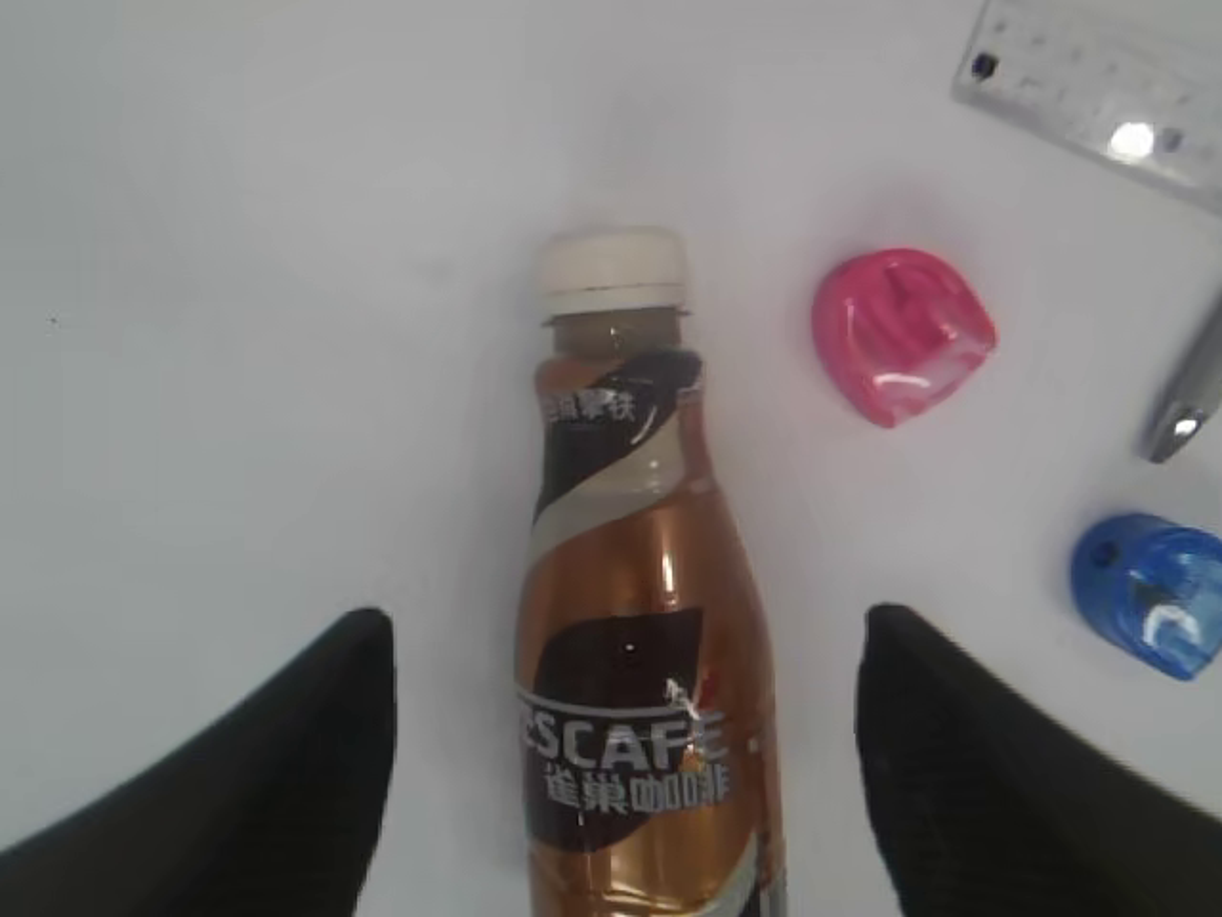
**From this vantage point, how far off is the pink sharpener?
A) 22.6 centimeters
B) 88.1 centimeters
C) 173.8 centimeters
D) 44.6 centimeters**
A

**What is the depth value of the bottle?
A) 27.5 centimeters
B) 18.5 centimeters**
B

**How wide should I open the fingers to get around the pink sharpener?
A) 3.8 centimeters
B) 26.1 centimeters
C) 7.2 centimeters
D) 13.7 centimeters**
A

